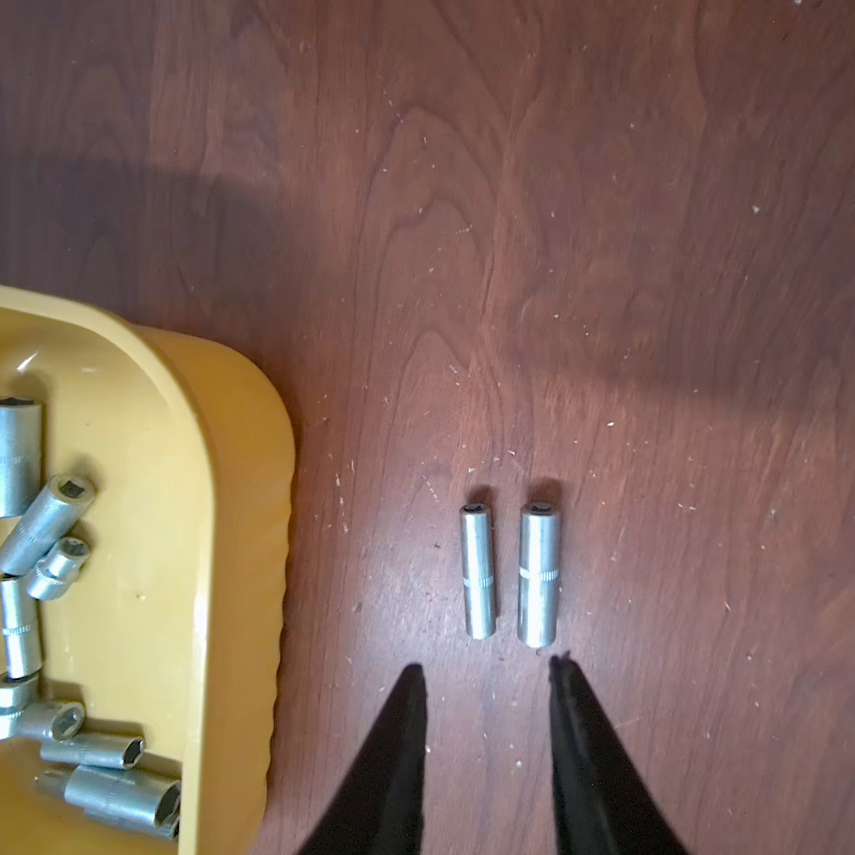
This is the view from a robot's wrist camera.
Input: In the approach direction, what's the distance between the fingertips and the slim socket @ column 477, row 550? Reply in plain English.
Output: The fingertips would come level with the slim socket @ column 477, row 550 after a forward move of 8 centimetres.
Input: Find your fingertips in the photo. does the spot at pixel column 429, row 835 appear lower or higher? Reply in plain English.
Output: The spot at pixel column 429, row 835 is lower in the photo.
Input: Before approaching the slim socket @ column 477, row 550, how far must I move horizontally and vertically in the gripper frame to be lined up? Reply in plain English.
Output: The in-plane displacement from the gripper axis to the slim socket @ column 477, row 550 amounts to 1 centimetre to the left and 3 centimetres down.
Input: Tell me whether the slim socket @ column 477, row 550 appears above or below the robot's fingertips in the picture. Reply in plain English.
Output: The slim socket @ column 477, row 550 appears above the robot's fingertips in the picture.
